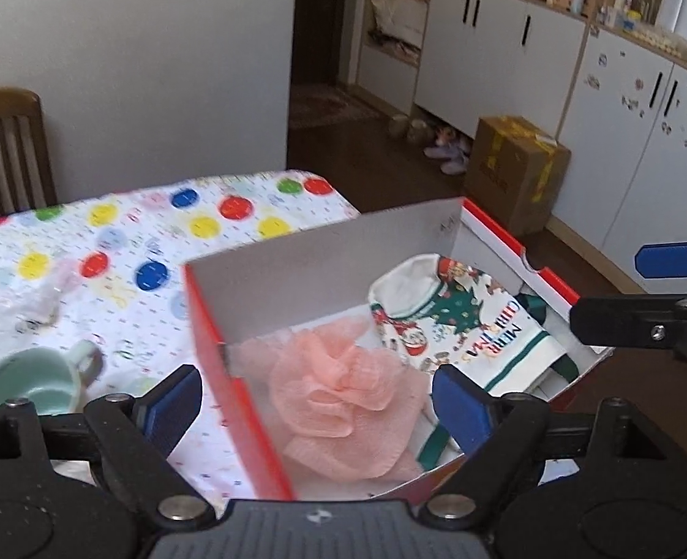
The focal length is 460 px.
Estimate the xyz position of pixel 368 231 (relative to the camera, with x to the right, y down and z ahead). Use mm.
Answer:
(22, -43, 410)

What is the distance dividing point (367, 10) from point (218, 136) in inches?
80.24

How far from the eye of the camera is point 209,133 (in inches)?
50.34

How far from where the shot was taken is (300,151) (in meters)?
2.321

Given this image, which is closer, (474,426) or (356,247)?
(474,426)

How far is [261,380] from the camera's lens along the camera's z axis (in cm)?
32.8

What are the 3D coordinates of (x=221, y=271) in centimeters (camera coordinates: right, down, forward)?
(-9.5, -0.6, 35.1)

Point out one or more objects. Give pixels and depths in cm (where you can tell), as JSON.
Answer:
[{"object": "pink mesh puff", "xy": [344, 406]}, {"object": "pale green mug", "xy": [35, 388], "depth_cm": 29.6}, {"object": "Christmas-print sock", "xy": [469, 339], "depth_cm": 39.8}, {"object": "red-sided box", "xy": [209, 339], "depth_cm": 29.8}]

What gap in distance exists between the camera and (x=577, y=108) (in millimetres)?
1689

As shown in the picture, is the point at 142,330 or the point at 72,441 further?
the point at 142,330

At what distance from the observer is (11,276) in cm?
42.7

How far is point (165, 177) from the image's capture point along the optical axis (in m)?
1.289

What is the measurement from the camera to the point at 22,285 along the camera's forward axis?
1.382 ft

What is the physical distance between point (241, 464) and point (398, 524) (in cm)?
29.8

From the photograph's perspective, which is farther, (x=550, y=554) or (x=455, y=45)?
(x=455, y=45)

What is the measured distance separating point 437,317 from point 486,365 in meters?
0.077

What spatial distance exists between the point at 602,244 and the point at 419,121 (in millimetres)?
1285

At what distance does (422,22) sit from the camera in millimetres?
2425
